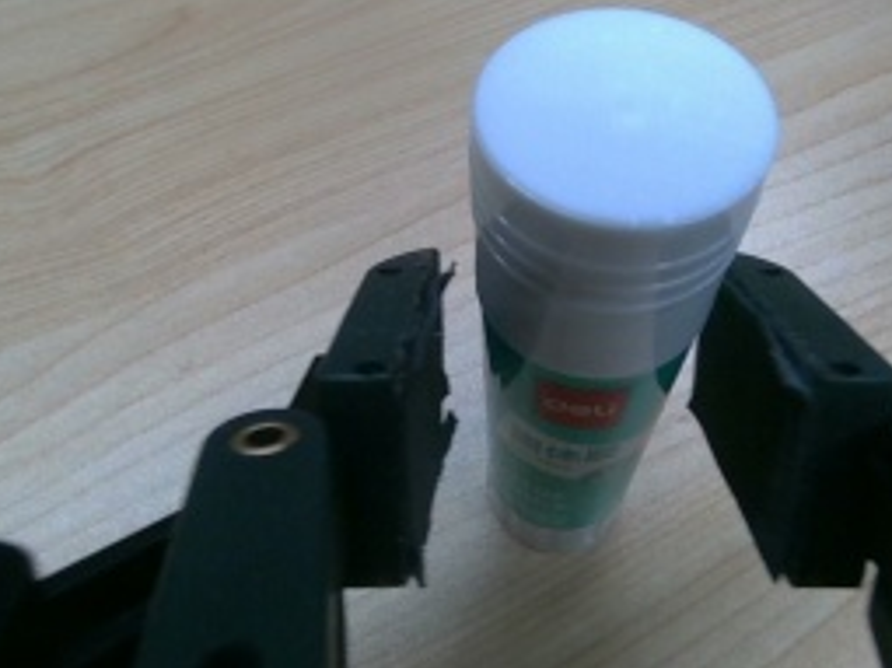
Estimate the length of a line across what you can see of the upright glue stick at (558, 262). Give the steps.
Real size ≈ 2.3 cm
Edges: (478, 227), (699, 324)
Size in the image = sqrt((699 - 478)^2 + (324 - 227)^2) = 241 px
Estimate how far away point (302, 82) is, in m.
0.204
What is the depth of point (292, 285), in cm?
16.8
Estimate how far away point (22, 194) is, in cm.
18.2
